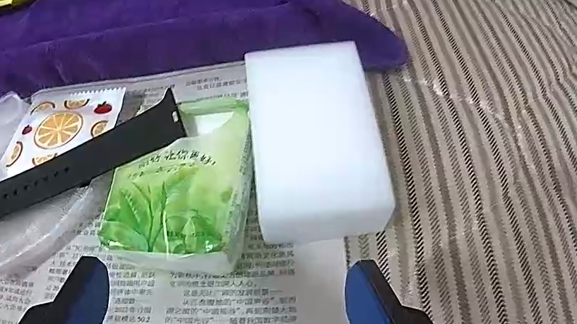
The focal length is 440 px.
Q: In a swap of the green tissue pack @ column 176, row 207 and the white foam block @ column 322, row 175, is the white foam block @ column 322, row 175's trip across the image toward the right or left?
A: left
Q: If a robot used the white foam block @ column 322, row 175's position as its estimate of where the green tissue pack is, which way would that estimate be off in the image, right or left?
A: right
